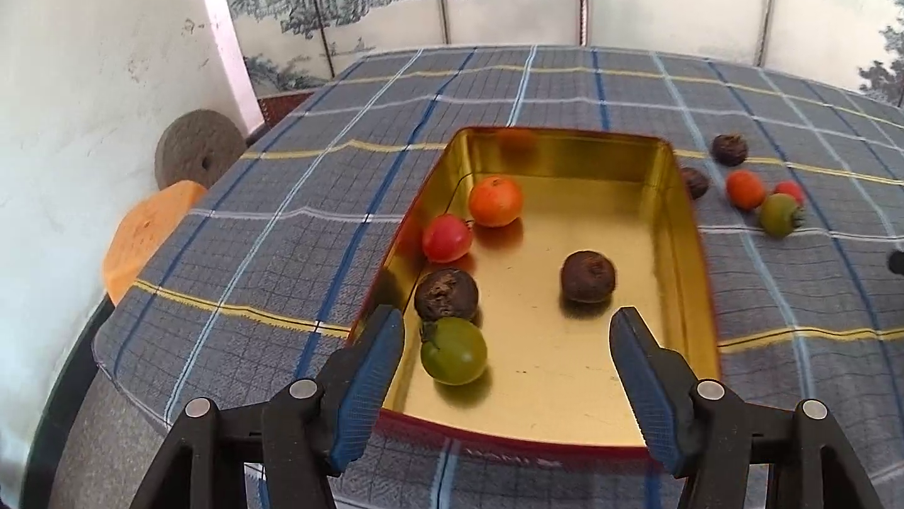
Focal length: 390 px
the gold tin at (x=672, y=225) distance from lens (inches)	10
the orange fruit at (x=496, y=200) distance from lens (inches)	11
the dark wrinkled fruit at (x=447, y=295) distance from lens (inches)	9
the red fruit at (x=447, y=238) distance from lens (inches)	10
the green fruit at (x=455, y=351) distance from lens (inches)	7
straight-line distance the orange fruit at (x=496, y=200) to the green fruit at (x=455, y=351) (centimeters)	12
